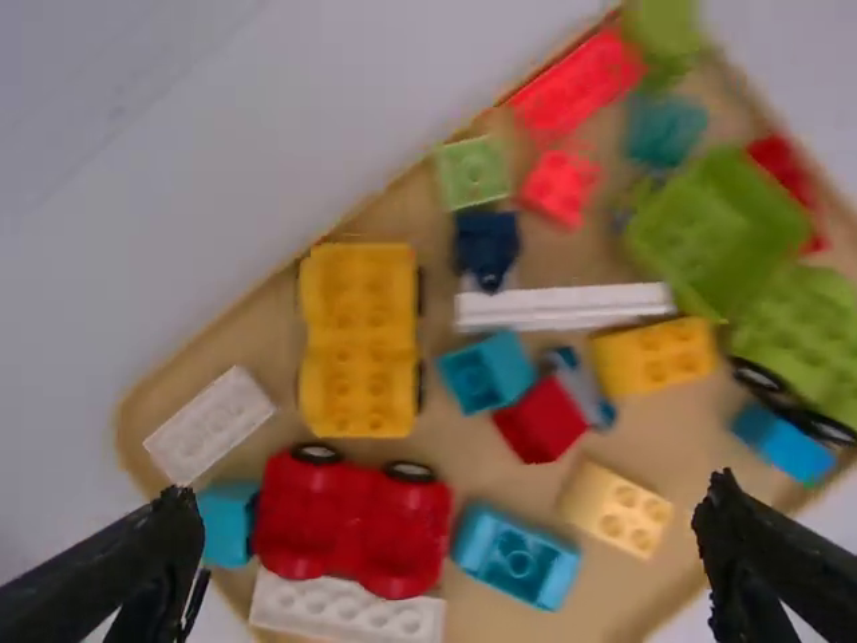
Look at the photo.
Depth-wise, along the approach, the deep yellow block located at <654, 354> lies in front of the fingers by 0.16 metres.
Moving straight along its axis, the tool tip reaches the level of the paler yellow block located at <615, 509> after 0.13 metres.
The forward distance from the fingertips along the approach axis to the teal block located at <517, 556> is 0.12 metres.
In the left-right direction, the paler yellow block located at <615, 509> is displaced from the claw by 0.09 metres right.
